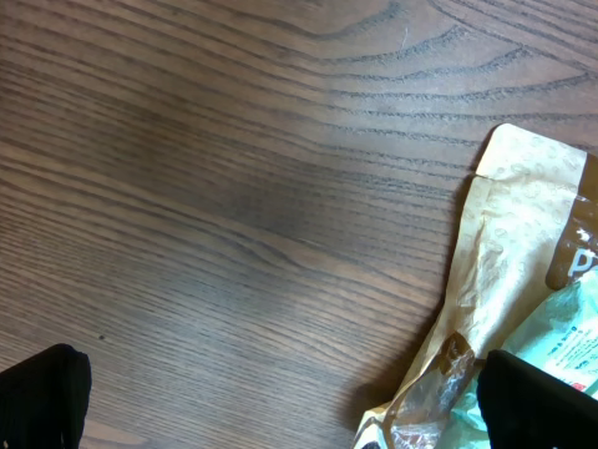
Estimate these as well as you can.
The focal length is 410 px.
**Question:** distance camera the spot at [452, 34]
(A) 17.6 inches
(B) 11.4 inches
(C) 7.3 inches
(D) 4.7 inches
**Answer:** (C) 7.3 inches

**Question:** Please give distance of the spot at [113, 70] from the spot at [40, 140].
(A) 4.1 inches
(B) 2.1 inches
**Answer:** (B) 2.1 inches

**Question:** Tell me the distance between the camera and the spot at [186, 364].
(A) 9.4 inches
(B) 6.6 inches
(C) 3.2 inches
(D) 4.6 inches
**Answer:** (A) 9.4 inches

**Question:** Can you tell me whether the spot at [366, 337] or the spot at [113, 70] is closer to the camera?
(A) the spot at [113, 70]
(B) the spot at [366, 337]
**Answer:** (A) the spot at [113, 70]

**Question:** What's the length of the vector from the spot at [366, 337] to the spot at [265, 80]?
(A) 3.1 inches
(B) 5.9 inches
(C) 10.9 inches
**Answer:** (B) 5.9 inches

